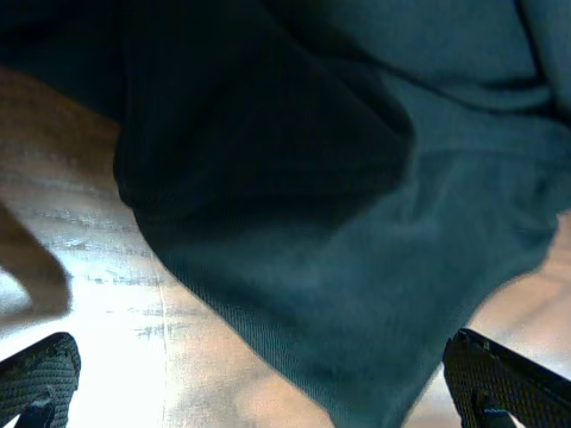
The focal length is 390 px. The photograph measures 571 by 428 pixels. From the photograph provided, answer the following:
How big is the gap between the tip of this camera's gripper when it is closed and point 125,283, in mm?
45

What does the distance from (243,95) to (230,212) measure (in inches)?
1.39

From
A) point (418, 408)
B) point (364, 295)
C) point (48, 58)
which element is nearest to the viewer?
point (48, 58)

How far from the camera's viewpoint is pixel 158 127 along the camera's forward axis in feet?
0.34

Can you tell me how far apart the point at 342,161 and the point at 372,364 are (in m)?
0.11

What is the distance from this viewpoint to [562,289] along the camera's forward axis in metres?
0.31

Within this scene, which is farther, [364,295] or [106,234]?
[364,295]

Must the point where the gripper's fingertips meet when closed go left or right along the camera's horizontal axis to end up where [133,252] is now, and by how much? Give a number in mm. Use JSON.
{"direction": "left", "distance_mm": 37}

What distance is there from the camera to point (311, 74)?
0.12 meters

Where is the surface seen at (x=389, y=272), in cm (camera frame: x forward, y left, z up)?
(18.3, -4.8, -2.7)

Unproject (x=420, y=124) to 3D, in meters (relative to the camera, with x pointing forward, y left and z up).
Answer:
(0.166, -0.056, 0.038)

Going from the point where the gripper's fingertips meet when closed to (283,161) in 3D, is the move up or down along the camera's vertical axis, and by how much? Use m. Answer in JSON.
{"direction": "up", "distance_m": 0.051}

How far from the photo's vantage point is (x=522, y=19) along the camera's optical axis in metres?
0.19

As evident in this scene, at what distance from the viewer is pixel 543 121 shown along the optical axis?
0.22 meters

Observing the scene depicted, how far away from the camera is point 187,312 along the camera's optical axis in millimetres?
125

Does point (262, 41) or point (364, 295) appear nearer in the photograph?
point (262, 41)

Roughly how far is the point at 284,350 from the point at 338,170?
7.5 cm

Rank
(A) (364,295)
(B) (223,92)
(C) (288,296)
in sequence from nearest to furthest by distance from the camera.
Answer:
(B) (223,92)
(C) (288,296)
(A) (364,295)

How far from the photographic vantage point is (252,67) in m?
0.11

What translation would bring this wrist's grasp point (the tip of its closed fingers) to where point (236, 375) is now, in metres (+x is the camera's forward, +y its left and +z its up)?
(0.050, 0.012, -0.027)

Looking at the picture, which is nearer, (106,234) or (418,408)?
(106,234)

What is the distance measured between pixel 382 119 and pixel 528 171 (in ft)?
0.42

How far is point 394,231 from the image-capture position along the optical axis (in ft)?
0.57

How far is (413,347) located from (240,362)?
10.2 cm

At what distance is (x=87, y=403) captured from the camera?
114mm

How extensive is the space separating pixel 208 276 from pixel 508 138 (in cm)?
17.5

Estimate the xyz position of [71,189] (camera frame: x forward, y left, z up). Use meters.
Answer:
(0.095, 0.054, 0.006)
